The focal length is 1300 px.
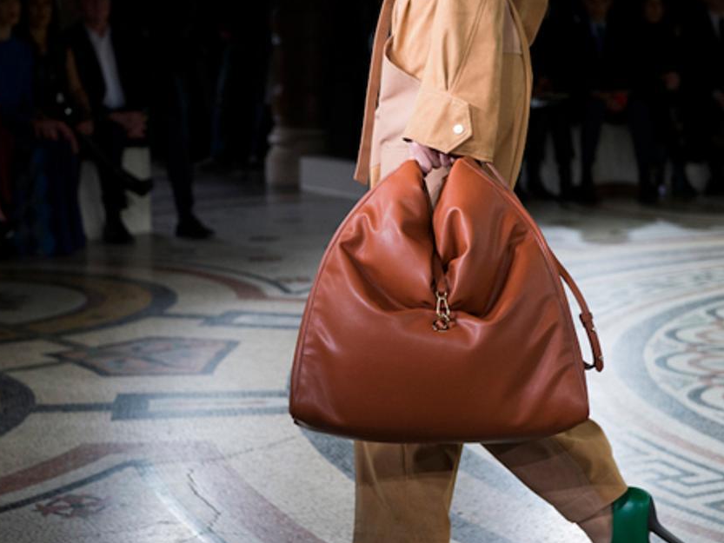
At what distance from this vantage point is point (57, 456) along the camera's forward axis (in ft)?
10.1

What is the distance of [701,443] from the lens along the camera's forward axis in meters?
3.14

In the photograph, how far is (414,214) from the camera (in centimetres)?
182

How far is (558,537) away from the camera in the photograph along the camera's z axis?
8.38 ft

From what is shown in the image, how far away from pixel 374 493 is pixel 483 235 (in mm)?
473

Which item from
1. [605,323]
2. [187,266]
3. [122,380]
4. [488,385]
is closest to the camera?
[488,385]

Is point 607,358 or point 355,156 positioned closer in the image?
point 607,358

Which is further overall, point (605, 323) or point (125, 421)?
point (605, 323)

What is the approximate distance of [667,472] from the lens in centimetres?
293

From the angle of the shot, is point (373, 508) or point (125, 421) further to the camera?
point (125, 421)

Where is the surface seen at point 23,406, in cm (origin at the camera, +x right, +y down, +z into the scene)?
(-93, 37, 354)

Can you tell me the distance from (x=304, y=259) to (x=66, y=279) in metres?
1.19

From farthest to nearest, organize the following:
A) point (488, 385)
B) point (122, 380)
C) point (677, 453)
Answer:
point (122, 380)
point (677, 453)
point (488, 385)

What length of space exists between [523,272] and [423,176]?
0.24 m

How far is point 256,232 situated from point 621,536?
548 centimetres

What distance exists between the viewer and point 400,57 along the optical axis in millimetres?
2057

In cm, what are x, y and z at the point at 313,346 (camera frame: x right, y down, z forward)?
(-7, 11, 184)

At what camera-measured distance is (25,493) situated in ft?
9.18

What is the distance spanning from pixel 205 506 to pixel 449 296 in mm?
1124

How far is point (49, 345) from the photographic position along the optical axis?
4349 millimetres

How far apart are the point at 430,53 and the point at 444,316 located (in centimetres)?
42

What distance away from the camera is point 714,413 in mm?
3431

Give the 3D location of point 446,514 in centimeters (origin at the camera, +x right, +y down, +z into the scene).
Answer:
(13, 38, 202)
